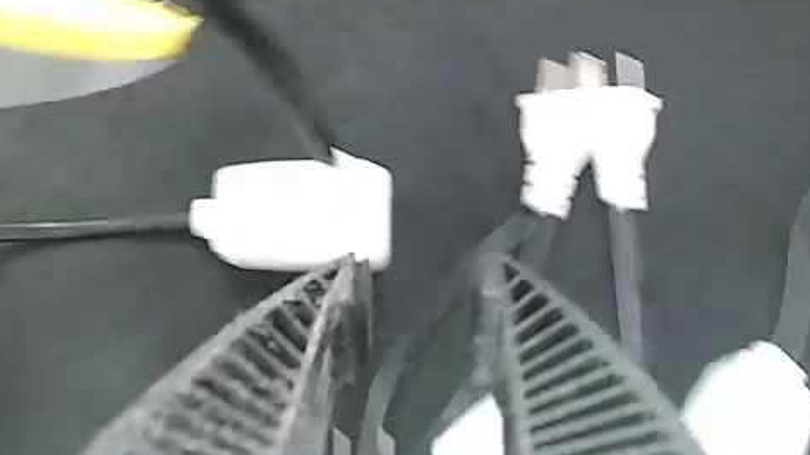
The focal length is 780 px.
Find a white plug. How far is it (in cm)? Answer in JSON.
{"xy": [587, 127], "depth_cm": 25.1}
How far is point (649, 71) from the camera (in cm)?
26.4
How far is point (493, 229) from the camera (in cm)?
24.6
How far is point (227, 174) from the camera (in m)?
0.24
